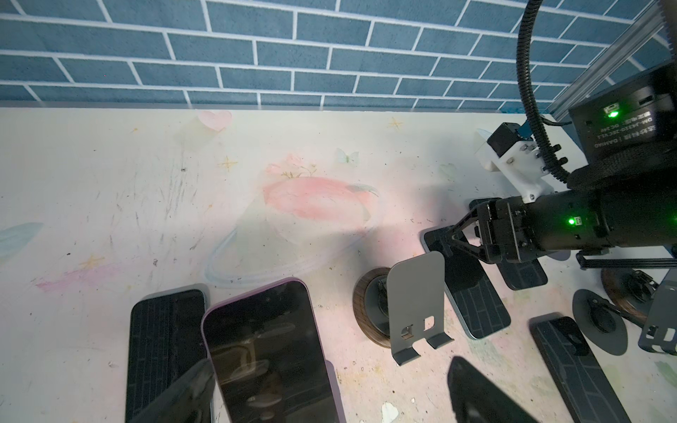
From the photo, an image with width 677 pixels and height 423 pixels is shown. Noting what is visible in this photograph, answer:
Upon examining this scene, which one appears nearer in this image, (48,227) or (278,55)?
(48,227)

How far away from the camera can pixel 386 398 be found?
10.30 inches

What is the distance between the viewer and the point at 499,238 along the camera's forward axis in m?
0.25

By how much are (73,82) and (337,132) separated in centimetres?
42.6

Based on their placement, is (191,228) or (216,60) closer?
(191,228)

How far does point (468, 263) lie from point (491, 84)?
1.393 feet

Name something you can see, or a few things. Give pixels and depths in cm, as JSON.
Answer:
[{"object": "purple phone", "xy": [263, 351], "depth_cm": 16.2}]

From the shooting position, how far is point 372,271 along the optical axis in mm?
321

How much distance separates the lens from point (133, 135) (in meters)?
0.36

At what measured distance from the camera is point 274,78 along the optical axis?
16.96 inches

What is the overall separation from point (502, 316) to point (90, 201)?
564 millimetres

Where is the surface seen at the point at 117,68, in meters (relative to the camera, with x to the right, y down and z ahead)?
(-0.331, -0.239, 0.372)

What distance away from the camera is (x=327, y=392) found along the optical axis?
181 millimetres

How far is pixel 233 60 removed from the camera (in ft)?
1.29

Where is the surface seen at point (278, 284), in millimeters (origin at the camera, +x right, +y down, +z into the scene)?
(-35, 34, 165)

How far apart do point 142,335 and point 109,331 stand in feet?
0.13

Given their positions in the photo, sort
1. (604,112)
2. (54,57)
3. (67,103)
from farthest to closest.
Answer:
1. (67,103)
2. (54,57)
3. (604,112)

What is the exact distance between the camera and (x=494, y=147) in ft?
0.89
